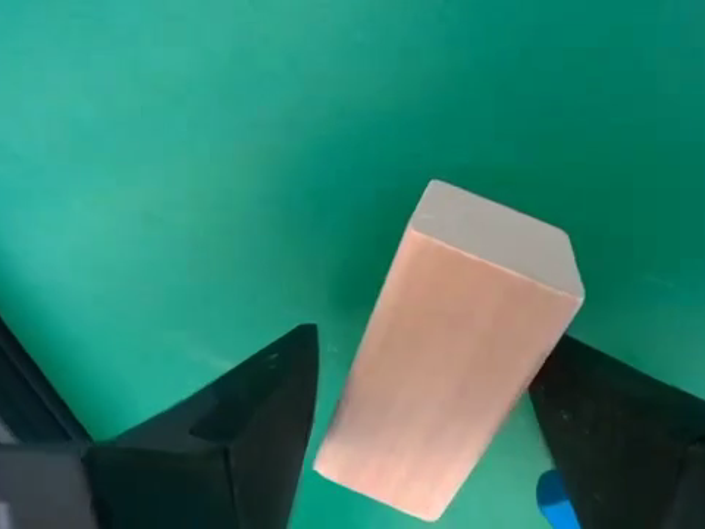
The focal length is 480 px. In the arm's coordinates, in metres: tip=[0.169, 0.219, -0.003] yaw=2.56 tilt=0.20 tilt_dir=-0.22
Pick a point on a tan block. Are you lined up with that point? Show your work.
Tan block: at (470, 331)
Going straight down, the gripper lands at: (422, 352)
Error right in the picture: about 0.009 m
Error up in the picture: about 0.020 m
Picture right, in the arm's axes = (cos(yaw), sin(yaw)) = (cos(2.56), sin(2.56)) = (-0.836, 0.549)
Picture up, in the arm's axes = (-sin(yaw), cos(yaw)) = (-0.549, -0.836)
Move = error right * picture right + error up * picture up = 0.009 * (-0.836, 0.549) + 0.020 * (-0.549, -0.836) = (-0.019, -0.012) m
Target = tip + move = (0.169, 0.219) + (-0.019, -0.012) = (0.150, 0.207) m
Distance to move = sqrt((-0.019)^2 + (-0.012)^2) = 0.022 m
Lined up (within 0.02 m)? 0.022 >= 0.02, so no
